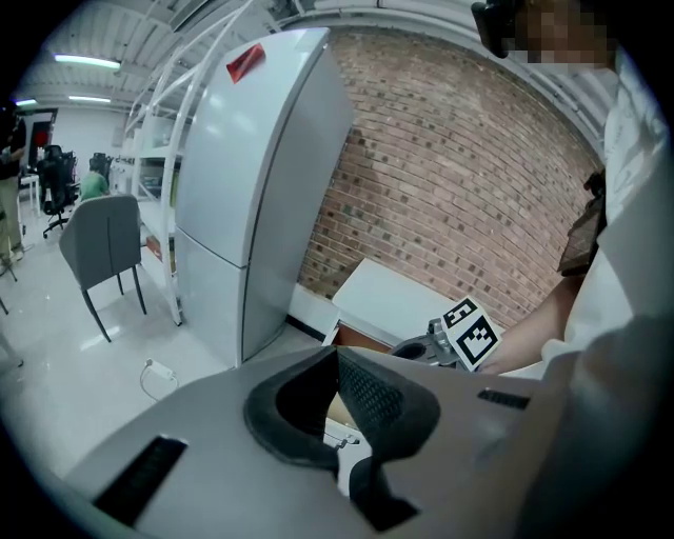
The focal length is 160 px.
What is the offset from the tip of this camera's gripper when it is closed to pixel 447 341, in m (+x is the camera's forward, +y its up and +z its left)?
(0.084, -0.052, -0.155)

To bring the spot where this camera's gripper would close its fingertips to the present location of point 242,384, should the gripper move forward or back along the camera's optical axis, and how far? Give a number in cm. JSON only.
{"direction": "back", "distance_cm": 5.9}

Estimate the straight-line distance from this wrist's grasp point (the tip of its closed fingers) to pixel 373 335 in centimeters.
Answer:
41.5

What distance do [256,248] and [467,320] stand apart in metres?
0.601

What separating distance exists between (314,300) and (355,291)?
26.74 inches

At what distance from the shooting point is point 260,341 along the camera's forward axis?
90.8cm

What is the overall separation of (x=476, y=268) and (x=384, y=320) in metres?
0.822

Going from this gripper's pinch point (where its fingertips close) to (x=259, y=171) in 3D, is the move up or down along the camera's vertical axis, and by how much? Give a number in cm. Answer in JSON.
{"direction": "up", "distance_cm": 32.5}

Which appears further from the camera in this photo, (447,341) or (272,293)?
(272,293)

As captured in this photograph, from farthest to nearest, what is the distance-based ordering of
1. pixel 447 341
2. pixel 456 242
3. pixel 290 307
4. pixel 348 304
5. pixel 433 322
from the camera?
pixel 290 307 > pixel 456 242 > pixel 348 304 > pixel 433 322 > pixel 447 341

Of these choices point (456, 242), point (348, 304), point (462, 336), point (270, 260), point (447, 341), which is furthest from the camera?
point (456, 242)

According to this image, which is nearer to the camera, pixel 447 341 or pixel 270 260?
pixel 447 341

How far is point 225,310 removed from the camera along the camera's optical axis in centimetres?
57.3

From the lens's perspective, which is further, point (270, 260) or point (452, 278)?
point (452, 278)

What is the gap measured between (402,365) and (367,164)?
101.4cm

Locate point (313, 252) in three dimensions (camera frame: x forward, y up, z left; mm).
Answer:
(1067, 125, 156)

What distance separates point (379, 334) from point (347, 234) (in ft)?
2.174

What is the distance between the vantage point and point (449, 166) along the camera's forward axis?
688 mm

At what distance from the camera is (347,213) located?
36.66 inches

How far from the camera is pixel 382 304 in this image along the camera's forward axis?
19.95 inches

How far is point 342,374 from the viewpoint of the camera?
0.090 metres

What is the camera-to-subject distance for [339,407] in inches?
15.92

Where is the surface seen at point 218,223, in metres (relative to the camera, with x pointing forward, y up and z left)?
(0.453, 0.158, 0.397)

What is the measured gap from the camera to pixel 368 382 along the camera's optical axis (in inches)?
2.66

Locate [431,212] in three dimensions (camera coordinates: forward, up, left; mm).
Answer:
(791, 331, -538)

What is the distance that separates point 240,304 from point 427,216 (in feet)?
3.362

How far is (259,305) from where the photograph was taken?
0.728 metres
